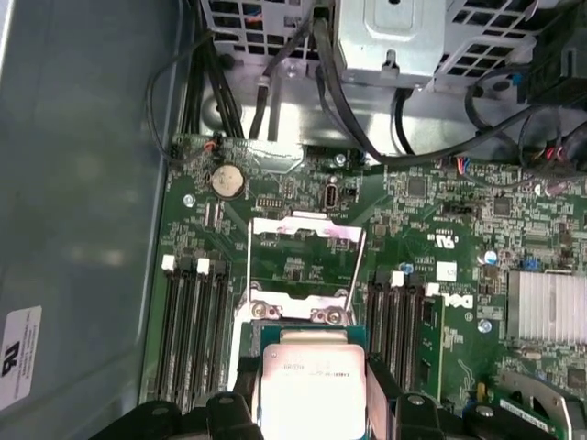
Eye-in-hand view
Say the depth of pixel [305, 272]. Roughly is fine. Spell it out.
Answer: Two hundred thirty millimetres.
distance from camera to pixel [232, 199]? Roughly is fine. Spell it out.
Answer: Two hundred thirty-four millimetres.
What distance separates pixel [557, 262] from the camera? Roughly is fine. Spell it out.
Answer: Two hundred thirty-six millimetres.
